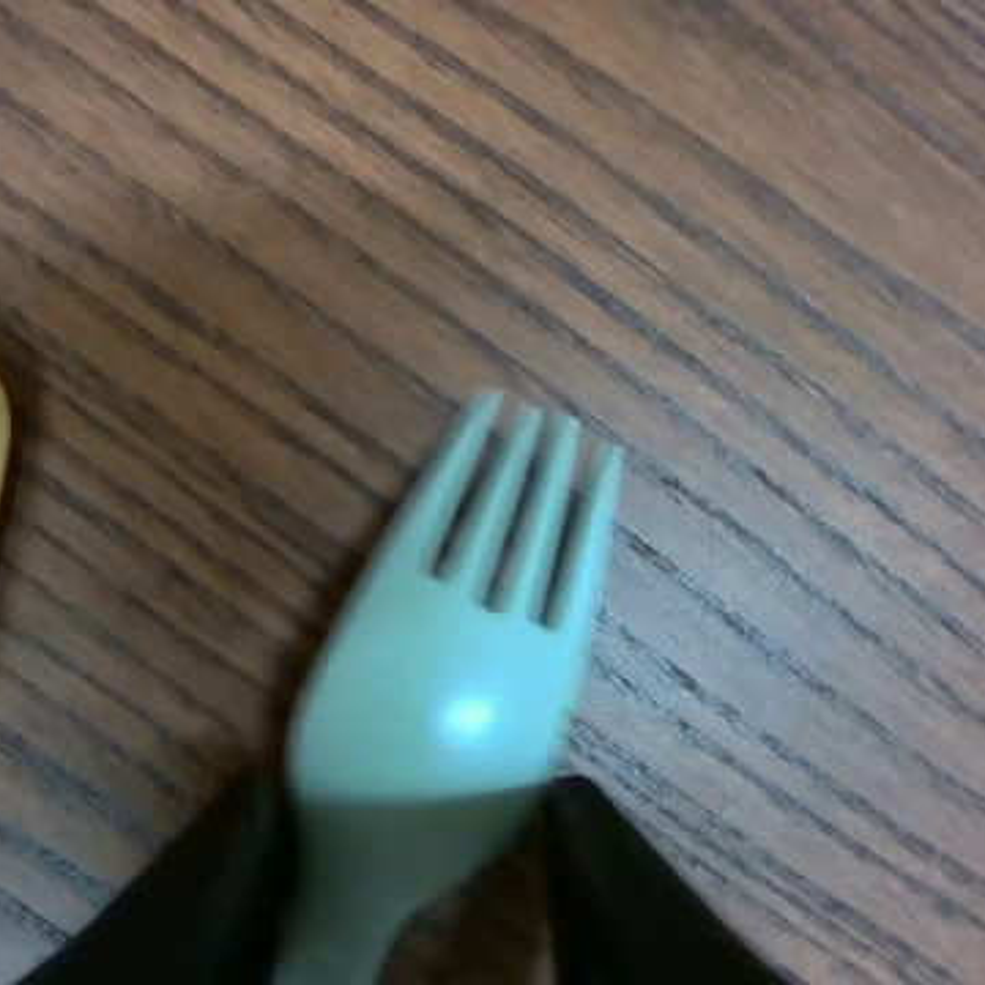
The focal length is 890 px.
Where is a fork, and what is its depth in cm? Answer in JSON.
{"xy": [436, 699], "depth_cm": 9.1}
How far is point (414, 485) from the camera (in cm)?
10.2
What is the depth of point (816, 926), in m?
0.10
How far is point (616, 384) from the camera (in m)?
0.10
